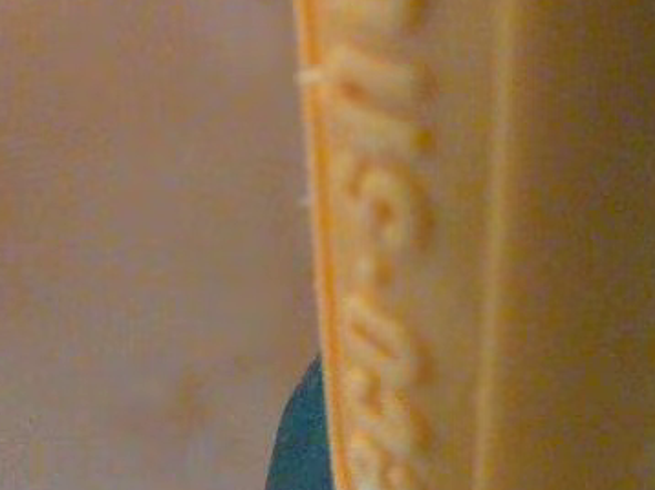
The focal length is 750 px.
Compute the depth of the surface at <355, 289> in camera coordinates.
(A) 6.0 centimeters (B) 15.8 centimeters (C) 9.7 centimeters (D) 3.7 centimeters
A
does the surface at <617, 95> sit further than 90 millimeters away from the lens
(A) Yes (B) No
B
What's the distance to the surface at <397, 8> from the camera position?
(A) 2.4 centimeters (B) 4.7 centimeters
B
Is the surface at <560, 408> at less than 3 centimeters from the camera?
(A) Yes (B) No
B
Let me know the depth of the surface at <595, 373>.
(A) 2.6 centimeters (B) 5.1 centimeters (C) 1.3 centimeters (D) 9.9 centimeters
B
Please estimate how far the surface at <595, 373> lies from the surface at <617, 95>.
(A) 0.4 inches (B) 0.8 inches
B
